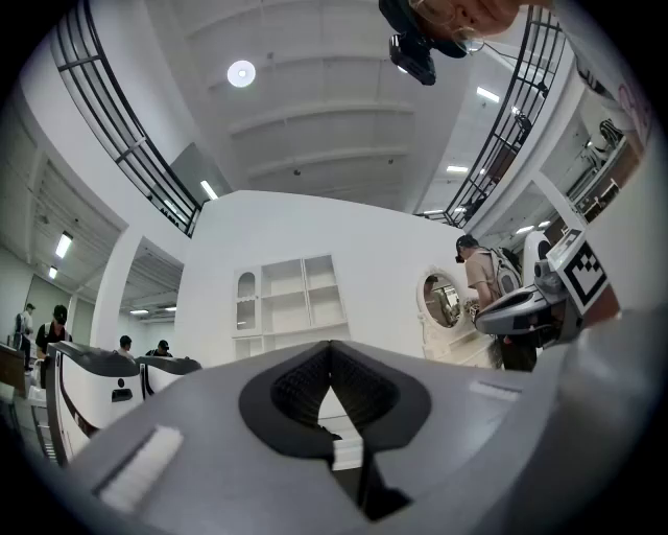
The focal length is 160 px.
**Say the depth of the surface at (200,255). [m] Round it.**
1.86

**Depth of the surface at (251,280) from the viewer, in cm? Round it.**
136

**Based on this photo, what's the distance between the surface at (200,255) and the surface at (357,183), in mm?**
5124

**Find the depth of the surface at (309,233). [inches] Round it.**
74

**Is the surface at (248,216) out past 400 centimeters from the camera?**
nope

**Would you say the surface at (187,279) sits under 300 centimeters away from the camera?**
yep

